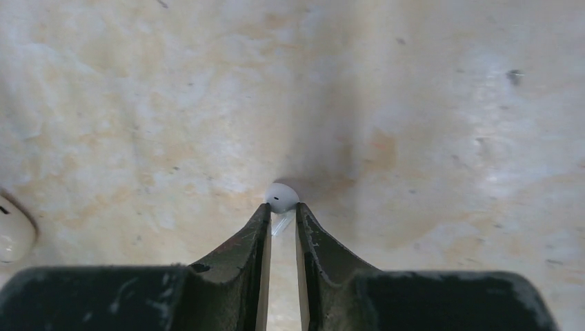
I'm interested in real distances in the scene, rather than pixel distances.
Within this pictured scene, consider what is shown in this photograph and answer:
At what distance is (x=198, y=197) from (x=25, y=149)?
0.14m

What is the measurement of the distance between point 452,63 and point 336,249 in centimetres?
8.7

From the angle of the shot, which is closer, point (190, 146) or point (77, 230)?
point (190, 146)

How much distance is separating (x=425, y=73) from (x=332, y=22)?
0.04m

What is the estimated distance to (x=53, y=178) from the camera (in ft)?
0.67

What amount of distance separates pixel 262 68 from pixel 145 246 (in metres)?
0.14

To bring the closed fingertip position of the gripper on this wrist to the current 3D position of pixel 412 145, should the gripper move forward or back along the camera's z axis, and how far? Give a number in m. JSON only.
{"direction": "back", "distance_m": 0.018}

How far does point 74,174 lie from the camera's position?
0.645 feet

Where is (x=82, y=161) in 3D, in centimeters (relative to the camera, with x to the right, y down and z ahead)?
(-13.6, -0.4, 19.1)

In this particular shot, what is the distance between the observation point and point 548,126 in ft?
0.38

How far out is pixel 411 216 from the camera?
0.14m

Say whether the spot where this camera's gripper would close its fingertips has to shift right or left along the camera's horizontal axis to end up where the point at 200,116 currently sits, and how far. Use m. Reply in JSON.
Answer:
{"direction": "left", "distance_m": 0.044}

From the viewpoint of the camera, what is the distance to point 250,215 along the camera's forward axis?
167mm

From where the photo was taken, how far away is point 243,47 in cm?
13.9

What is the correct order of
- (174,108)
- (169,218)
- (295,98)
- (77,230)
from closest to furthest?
(295,98) < (174,108) < (169,218) < (77,230)

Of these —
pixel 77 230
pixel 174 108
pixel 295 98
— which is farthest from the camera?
pixel 77 230

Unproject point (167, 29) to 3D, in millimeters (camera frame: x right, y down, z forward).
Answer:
(-62, -68, 146)

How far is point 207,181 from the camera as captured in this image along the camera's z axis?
0.17m

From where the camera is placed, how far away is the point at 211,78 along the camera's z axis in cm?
14.8

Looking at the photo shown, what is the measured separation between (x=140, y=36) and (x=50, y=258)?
7.83 inches

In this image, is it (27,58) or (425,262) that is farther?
(27,58)

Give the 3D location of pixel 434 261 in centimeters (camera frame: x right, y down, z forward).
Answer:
(6.9, 4.6, 14.4)

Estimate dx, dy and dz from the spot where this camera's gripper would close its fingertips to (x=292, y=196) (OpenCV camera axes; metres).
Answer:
(0.004, -0.005, 0.005)

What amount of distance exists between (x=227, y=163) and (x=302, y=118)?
4.8 centimetres

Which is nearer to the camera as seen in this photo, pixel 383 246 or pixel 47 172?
pixel 383 246

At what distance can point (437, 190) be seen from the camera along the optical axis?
5.27 inches

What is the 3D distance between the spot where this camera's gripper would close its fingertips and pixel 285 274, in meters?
0.05
